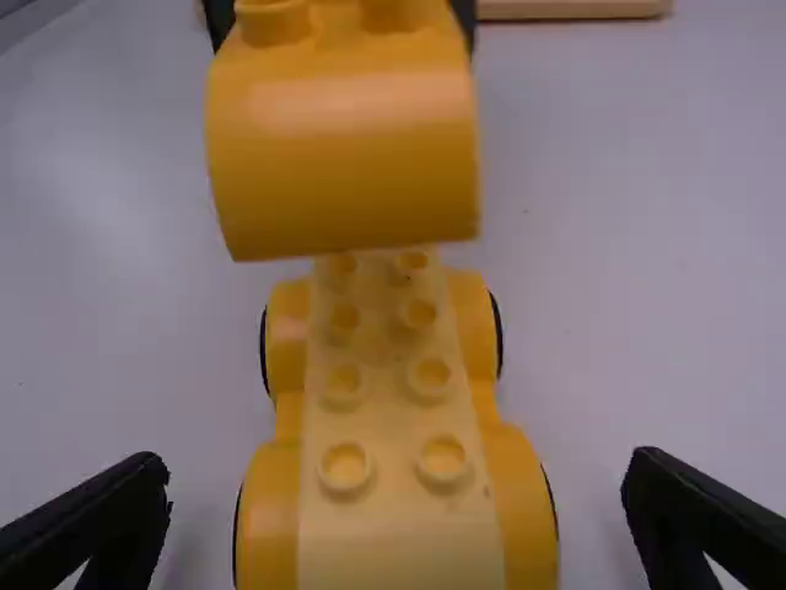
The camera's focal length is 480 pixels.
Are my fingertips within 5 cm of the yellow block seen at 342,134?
No.

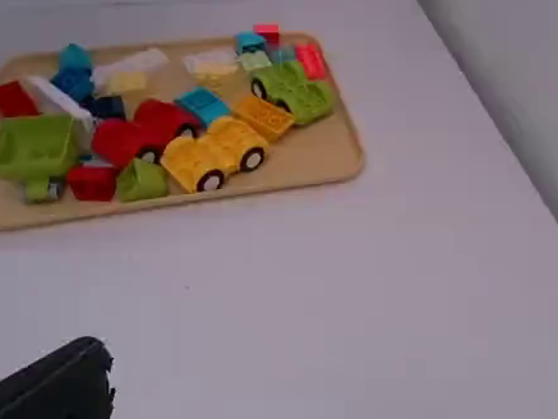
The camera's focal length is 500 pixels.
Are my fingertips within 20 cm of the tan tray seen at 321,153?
No.

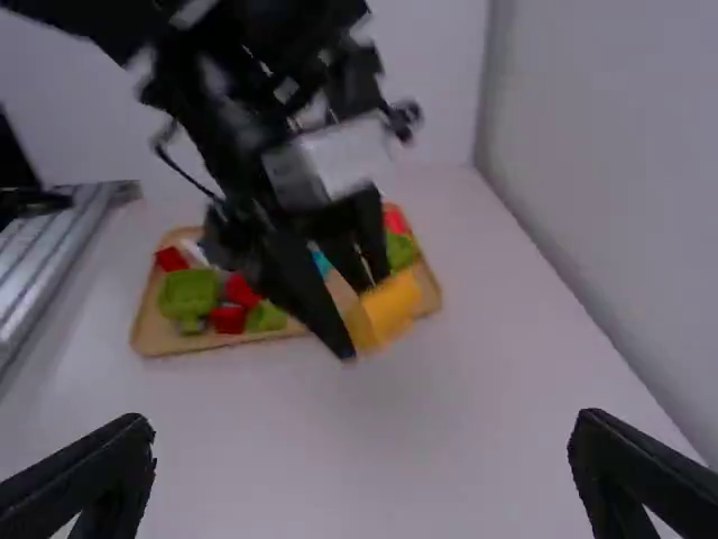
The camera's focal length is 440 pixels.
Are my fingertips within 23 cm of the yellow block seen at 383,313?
Yes.

